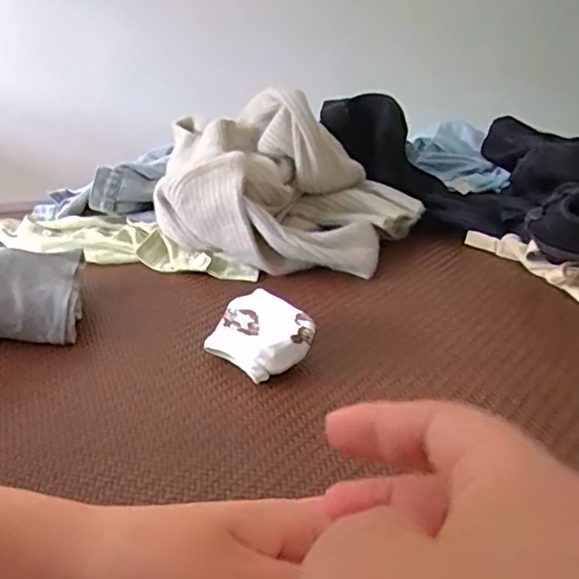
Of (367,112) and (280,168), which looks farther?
(367,112)

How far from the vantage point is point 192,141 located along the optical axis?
2.675 ft

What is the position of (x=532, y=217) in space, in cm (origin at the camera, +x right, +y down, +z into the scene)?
(24.9, -7.5, 62.0)

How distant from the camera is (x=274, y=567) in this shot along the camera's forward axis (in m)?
0.213

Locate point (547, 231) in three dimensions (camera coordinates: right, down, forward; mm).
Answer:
(253, -58, 595)

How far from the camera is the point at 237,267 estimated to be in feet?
2.331

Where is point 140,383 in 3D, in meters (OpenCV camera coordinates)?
(-0.133, 0.083, 0.521)

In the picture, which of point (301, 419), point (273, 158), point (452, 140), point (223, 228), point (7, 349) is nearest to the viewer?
point (301, 419)

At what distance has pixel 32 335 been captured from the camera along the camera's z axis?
1.870ft

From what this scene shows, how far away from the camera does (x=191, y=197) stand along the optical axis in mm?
694

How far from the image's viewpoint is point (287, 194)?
73.9 centimetres

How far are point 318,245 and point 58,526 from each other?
0.487 metres

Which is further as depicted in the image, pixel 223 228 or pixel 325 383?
pixel 223 228

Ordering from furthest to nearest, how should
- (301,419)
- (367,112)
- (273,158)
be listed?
(367,112), (273,158), (301,419)

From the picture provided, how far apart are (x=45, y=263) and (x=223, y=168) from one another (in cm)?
22.7

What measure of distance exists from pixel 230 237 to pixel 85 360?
221 millimetres

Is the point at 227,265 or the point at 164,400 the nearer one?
the point at 164,400

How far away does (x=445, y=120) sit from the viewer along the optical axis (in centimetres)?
101.2

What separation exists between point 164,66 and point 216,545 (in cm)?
138.2

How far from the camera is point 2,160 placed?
5.855 ft

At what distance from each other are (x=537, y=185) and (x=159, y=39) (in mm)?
1011

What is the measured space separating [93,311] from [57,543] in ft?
1.528

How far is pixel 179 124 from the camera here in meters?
0.832
